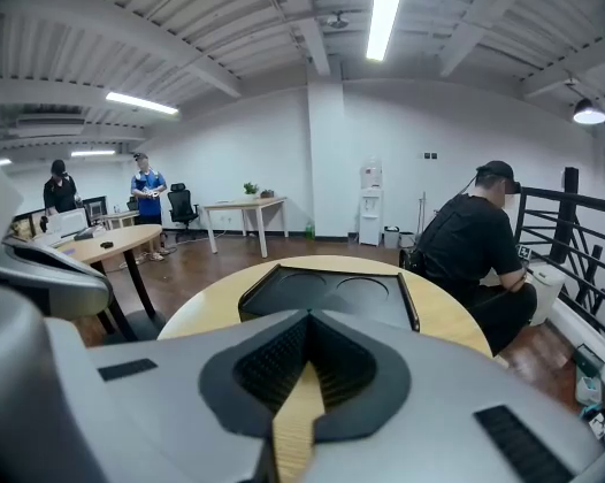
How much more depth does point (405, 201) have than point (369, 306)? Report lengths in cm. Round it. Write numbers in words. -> Two hundred ten centimetres.
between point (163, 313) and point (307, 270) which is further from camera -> Point (163, 313).
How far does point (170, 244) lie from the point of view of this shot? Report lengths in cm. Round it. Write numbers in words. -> Two hundred ninety-five centimetres.
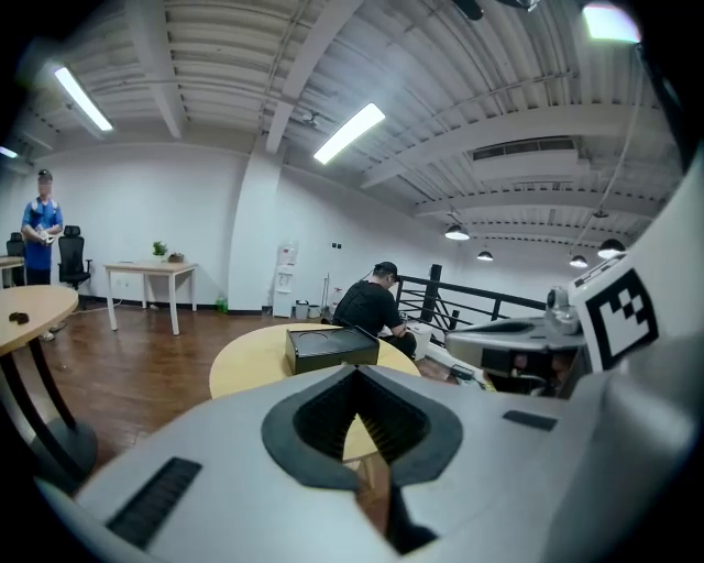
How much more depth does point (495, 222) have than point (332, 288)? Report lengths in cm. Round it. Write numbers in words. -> Forty-nine centimetres.
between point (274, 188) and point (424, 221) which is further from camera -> Point (424, 221).
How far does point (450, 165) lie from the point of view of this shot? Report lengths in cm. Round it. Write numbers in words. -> Two hundred eighteen centimetres.
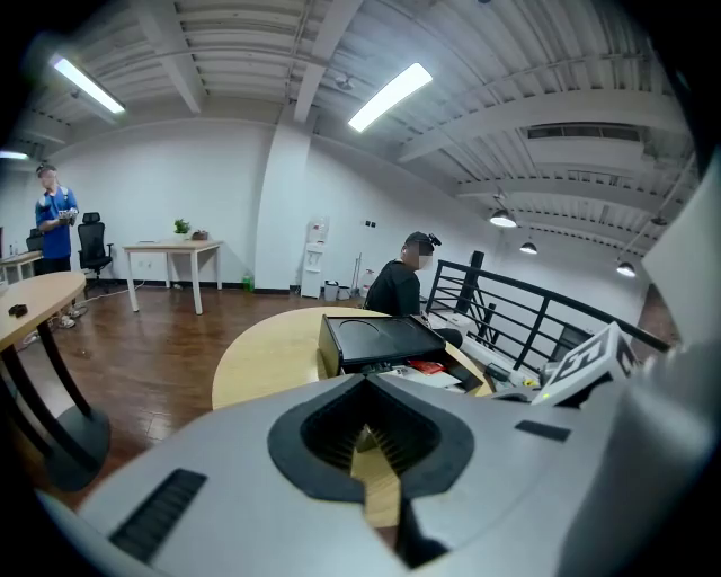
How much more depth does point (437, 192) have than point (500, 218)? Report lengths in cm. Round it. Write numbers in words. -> Eighty-three centimetres.
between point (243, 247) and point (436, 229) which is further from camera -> Point (436, 229).
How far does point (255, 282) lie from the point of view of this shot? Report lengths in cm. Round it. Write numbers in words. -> Two hundred twenty-five centimetres.
